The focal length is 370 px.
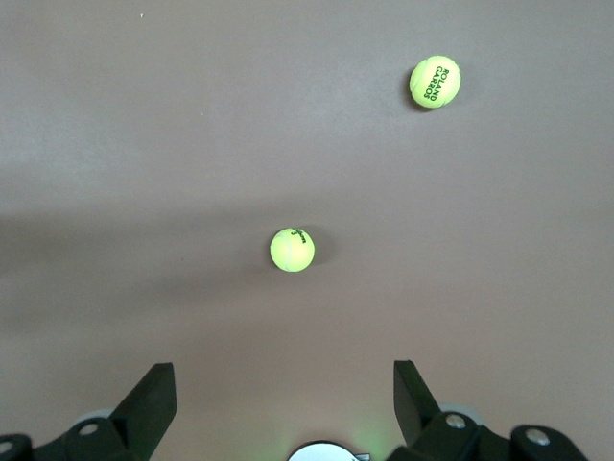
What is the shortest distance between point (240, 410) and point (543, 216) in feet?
2.063

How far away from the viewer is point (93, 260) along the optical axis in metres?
0.621

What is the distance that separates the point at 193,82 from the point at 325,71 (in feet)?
0.655

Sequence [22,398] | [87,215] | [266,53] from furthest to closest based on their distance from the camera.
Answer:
[22,398]
[87,215]
[266,53]

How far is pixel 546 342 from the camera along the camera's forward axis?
2.140 feet

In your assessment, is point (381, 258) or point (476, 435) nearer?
point (476, 435)

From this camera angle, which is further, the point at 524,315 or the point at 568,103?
the point at 524,315

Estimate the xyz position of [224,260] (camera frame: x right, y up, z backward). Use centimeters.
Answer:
(-14.1, -4.8, -62.1)

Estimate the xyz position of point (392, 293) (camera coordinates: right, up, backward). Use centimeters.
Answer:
(14.2, -10.4, -63.3)

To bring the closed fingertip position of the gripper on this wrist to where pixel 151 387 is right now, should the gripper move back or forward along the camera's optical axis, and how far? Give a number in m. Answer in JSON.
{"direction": "back", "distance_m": 0.036}

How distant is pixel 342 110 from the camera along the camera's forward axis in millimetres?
565

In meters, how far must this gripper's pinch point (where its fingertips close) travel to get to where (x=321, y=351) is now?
0.519

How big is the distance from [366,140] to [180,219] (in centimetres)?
32.2

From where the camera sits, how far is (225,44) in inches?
21.39

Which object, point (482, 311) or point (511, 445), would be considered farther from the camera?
point (482, 311)

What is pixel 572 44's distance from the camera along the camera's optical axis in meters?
0.540

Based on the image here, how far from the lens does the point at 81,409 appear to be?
688mm

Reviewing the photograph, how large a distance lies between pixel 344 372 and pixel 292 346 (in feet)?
0.353

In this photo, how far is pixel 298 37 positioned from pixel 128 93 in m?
0.271

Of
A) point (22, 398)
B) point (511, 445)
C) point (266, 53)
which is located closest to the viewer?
point (511, 445)

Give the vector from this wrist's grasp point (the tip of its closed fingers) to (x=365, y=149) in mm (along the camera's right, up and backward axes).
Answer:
(98, 188, -414)

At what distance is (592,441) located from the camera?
0.699 meters

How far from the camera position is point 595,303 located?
635mm

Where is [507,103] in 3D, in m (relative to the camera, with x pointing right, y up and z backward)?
(0.302, 0.196, -0.560)

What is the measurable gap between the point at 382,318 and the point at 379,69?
403mm

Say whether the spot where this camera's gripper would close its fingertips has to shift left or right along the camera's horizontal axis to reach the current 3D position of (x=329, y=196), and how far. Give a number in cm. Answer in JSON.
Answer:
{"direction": "right", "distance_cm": 4.3}

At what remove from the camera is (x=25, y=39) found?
21.36 inches
